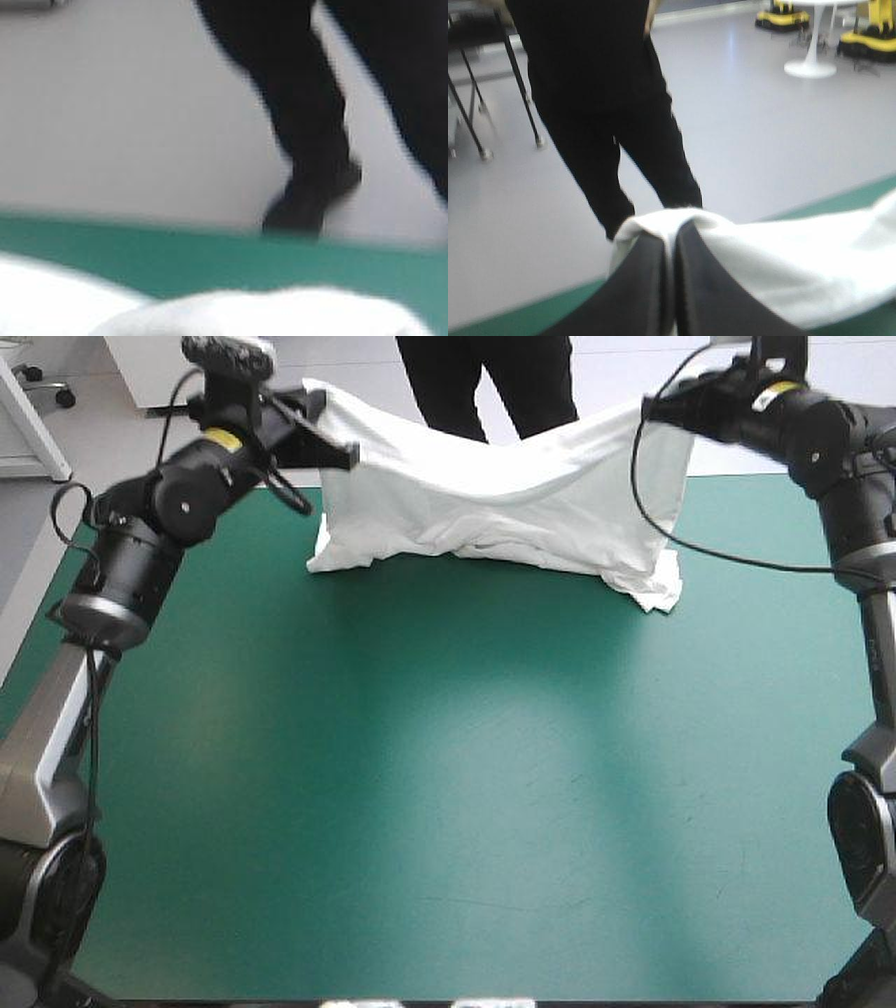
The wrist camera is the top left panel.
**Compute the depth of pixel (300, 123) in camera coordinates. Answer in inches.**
The depth is 45.9 in.

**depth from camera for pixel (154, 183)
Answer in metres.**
Estimated at 1.576 m.

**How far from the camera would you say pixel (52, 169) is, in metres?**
1.653 m.

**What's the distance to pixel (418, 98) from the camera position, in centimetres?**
I'd say 91.0 cm.

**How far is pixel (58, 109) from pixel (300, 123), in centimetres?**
Roughly 79.2 cm.

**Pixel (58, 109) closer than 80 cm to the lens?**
No.

